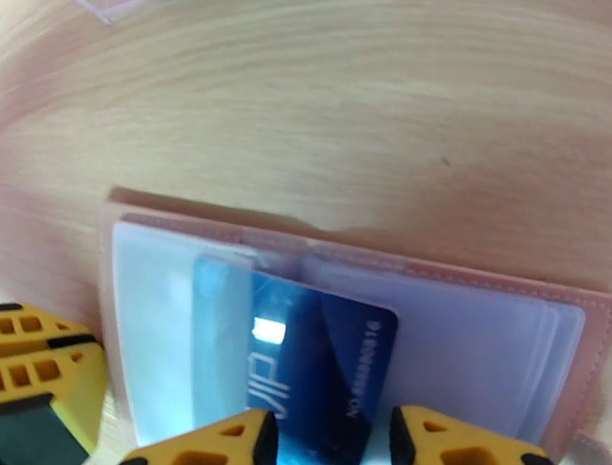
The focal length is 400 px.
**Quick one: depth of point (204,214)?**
approximately 111 millimetres

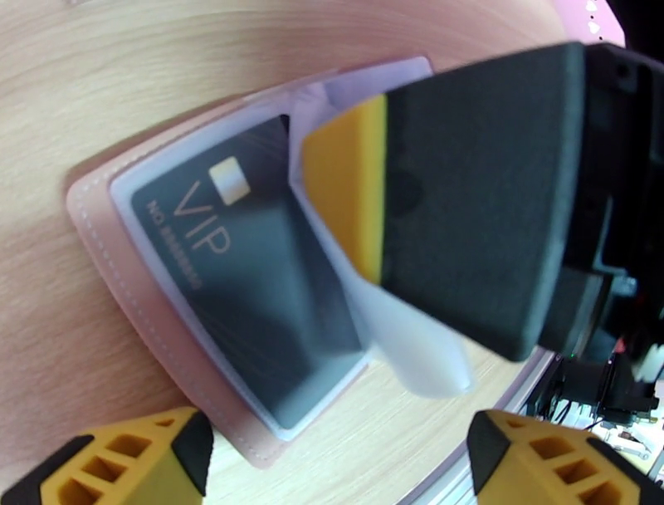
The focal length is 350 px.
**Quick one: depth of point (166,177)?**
approximately 80 millimetres

